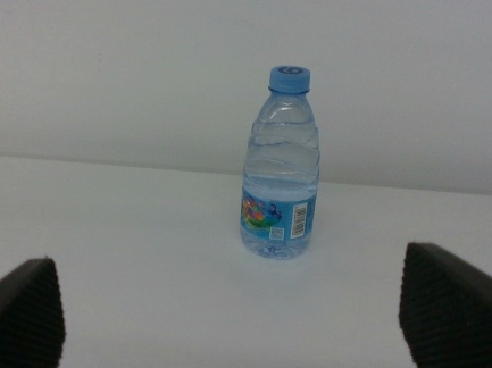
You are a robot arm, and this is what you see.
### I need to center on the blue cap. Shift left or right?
right

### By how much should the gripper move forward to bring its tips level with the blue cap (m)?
about 0.333 metres

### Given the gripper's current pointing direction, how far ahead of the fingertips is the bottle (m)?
about 0.319 metres

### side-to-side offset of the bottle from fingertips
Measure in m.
0.055 metres to the right

